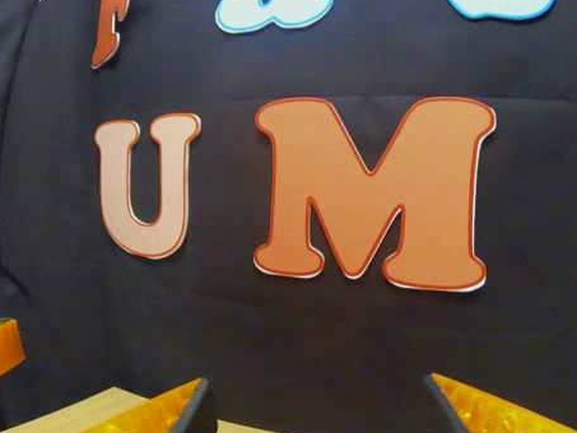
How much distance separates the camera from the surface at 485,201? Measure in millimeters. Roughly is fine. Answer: 552 millimeters from the camera.
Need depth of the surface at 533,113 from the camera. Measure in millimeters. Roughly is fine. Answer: Close to 518 millimeters.
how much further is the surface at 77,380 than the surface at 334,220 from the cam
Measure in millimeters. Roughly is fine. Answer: Approximately 186 millimeters.
